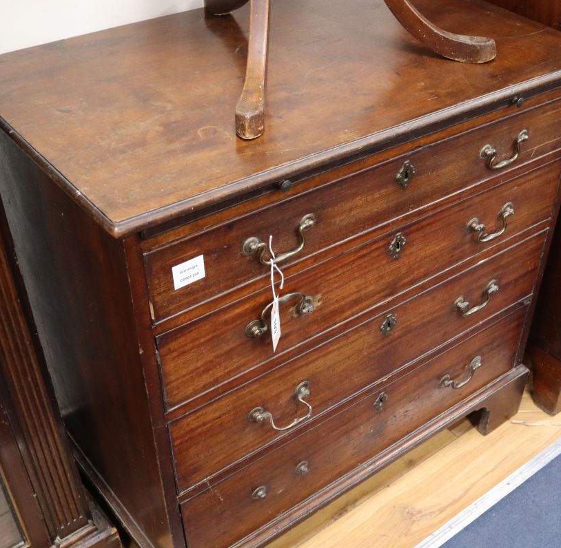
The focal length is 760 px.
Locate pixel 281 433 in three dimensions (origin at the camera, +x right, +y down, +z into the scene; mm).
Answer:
(2, 275, 1299)

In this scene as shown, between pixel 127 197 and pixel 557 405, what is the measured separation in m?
1.31

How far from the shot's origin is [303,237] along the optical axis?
42.2 inches

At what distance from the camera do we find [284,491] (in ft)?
4.61

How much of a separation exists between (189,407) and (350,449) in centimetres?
48

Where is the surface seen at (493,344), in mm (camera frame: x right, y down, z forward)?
(458, 152, 1616)

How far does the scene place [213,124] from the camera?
1062mm

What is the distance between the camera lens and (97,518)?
1494 millimetres

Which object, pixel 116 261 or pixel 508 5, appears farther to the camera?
pixel 508 5

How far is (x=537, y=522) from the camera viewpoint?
1.61 metres

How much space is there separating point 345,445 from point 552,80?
756 mm

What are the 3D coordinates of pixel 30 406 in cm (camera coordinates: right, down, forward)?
(-41, 22, 125)

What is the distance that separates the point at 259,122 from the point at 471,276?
586mm

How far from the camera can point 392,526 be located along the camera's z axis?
160 cm

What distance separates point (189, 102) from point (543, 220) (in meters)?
0.75

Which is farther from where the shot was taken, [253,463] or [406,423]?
[406,423]

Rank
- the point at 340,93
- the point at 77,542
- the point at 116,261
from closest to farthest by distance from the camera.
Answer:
the point at 116,261 → the point at 340,93 → the point at 77,542

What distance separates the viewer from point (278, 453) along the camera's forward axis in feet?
4.36

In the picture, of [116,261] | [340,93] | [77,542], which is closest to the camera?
[116,261]

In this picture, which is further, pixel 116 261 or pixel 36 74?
pixel 36 74

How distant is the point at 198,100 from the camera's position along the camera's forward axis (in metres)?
1.12

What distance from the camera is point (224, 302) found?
1054mm

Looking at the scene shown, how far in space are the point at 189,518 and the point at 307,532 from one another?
43 centimetres
